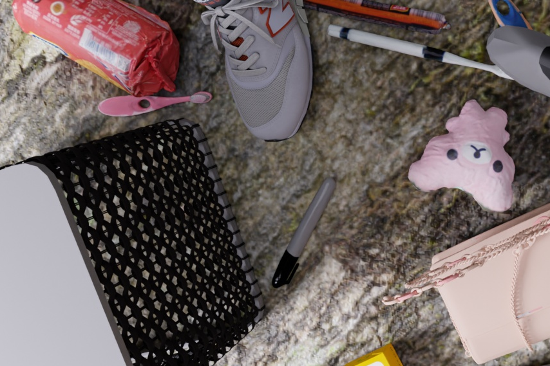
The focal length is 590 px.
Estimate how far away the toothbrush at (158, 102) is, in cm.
63.1
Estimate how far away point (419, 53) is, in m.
0.546
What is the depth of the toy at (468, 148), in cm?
54.9
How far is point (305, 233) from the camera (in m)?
0.620
